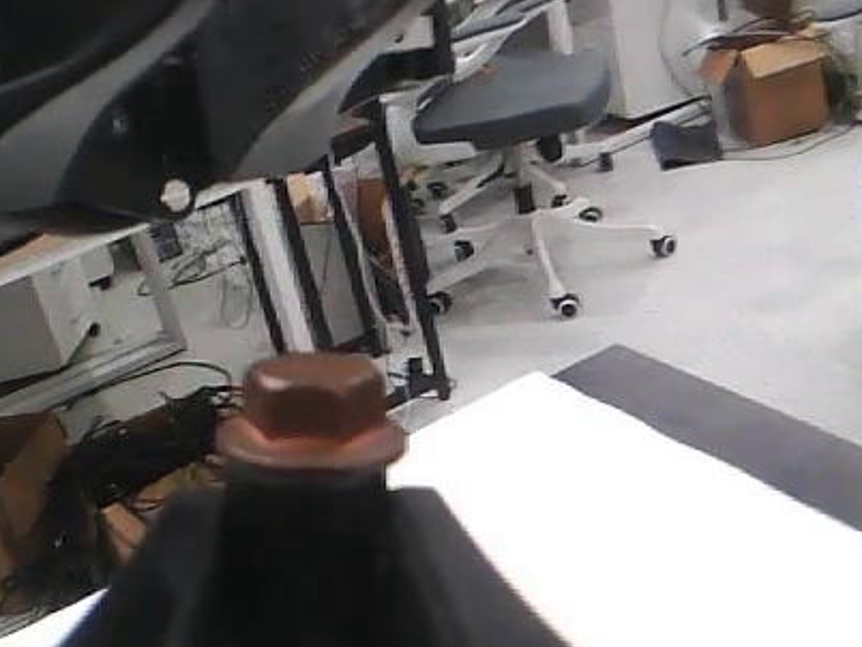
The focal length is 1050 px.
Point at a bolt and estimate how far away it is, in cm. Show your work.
Location: (311, 405)
Opposite edges: (311, 469), (313, 355)
Apparent size = sqrt((313 - 311)**2 + (469 - 355)**2) = 114 px
Real size ~ 1.2 cm
Distance = focal length * real size / apparent size = 1050 * 1.2 / 114 = 11.1 cm
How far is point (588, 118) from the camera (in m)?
2.39
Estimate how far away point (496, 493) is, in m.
0.72
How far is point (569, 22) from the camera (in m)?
3.50
